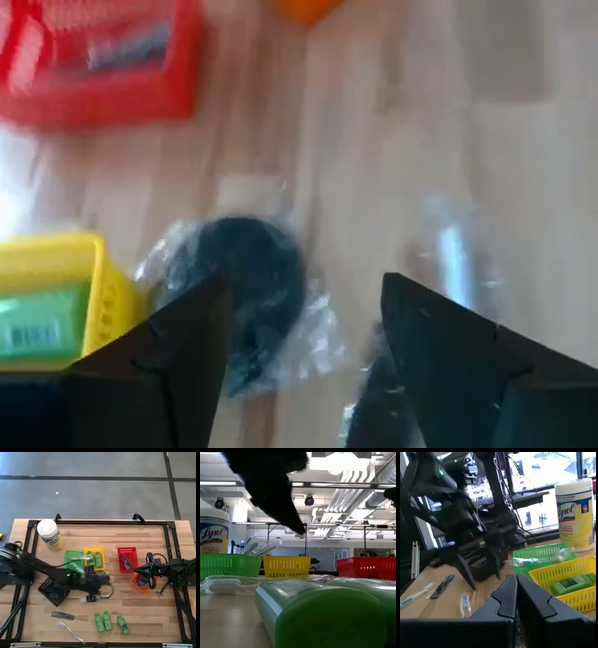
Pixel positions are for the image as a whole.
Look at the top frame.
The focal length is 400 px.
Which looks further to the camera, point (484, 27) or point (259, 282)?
point (484, 27)

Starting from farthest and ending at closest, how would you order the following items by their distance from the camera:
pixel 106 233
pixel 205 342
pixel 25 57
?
pixel 25 57 > pixel 106 233 > pixel 205 342

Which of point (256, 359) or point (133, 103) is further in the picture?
point (133, 103)

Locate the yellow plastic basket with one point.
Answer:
[7, 261]

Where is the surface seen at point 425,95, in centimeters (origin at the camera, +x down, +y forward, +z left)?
(-6.7, 21.6, -6.6)

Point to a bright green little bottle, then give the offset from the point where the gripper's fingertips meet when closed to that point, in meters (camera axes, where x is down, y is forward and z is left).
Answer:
(7, 335), offset (0.032, 0.068, 0.139)

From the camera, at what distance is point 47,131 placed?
251mm

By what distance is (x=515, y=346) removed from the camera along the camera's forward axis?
6.9cm

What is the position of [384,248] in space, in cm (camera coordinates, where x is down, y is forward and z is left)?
(1.2, 19.3, -4.0)

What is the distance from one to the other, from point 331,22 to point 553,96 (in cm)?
12.5

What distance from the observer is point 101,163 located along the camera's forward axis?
23.5 centimetres

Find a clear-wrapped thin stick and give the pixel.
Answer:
(449, 261)

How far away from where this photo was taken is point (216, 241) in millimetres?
202

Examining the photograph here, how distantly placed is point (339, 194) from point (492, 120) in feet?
0.275

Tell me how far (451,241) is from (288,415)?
10.6 centimetres

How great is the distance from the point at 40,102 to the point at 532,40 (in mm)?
271

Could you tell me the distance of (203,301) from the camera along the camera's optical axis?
0.083 metres

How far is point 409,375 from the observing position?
8.9 centimetres

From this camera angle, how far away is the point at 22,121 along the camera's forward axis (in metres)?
0.241

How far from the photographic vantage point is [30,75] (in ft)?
0.871
